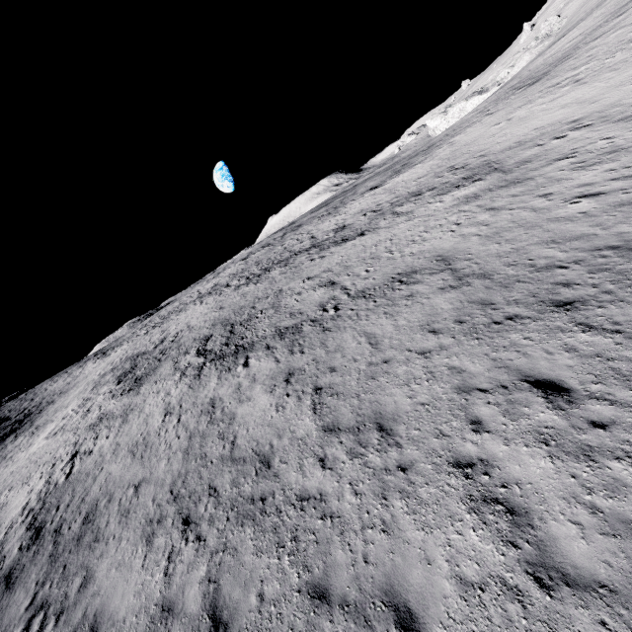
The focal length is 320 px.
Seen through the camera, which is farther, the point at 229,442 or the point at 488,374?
the point at 229,442

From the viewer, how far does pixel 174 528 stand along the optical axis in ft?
32.0

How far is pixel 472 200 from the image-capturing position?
18.8 meters

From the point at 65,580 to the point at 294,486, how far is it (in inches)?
336

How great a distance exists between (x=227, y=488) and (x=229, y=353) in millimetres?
10517

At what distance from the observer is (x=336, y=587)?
6363mm

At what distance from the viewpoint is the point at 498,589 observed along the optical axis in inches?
206

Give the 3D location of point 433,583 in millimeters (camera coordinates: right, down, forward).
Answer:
(2106, 4808, 5688)

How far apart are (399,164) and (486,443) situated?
178 ft

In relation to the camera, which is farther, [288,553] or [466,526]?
[288,553]

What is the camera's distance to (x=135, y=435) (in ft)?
54.5

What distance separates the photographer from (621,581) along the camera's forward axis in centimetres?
466

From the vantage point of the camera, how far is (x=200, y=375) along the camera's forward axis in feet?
62.5

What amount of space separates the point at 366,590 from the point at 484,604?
6.81 feet

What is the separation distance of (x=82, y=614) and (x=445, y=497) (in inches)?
413

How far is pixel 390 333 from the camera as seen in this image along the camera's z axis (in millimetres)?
12547

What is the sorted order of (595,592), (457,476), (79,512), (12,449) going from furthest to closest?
(12,449) → (79,512) → (457,476) → (595,592)

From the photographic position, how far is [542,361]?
819cm

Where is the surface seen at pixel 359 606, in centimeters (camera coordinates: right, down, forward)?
(82, 545, 592)

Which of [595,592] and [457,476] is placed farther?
[457,476]

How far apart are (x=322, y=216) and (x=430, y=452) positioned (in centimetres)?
4876

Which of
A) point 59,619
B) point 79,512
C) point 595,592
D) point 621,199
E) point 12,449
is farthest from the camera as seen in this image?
point 12,449

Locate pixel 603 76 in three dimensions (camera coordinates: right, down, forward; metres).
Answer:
(19.96, -16.60, 21.91)
